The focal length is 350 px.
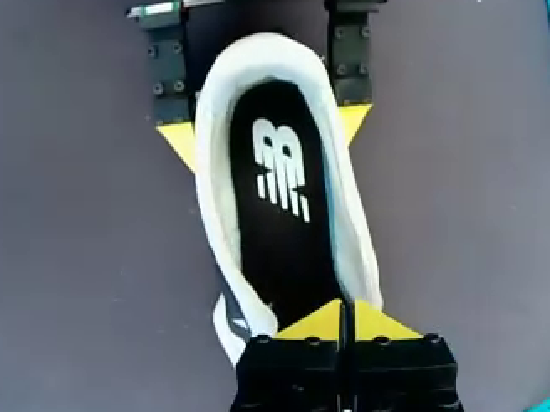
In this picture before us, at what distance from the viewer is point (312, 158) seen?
0.647 ft

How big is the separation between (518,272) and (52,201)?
0.410 m

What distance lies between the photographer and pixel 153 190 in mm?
236

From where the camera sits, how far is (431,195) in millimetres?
256

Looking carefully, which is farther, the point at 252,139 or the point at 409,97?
the point at 409,97

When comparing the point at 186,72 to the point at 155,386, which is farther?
the point at 155,386

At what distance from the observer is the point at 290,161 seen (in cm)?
20.0

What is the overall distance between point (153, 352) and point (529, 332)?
0.373m

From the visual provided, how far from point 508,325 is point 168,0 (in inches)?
15.55

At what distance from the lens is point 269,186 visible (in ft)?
0.672

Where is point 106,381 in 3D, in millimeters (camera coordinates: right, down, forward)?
(-153, 152, 256)

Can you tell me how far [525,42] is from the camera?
0.793 ft

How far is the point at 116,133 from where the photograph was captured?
22.6cm

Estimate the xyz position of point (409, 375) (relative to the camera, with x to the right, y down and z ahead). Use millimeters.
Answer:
(29, 40, 70)

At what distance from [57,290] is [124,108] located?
0.152 metres

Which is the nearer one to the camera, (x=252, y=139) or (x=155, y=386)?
(x=252, y=139)

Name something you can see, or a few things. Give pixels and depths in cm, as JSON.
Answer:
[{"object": "exposed insole", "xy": [285, 196], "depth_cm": 20.5}]

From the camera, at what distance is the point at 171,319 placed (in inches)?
9.92
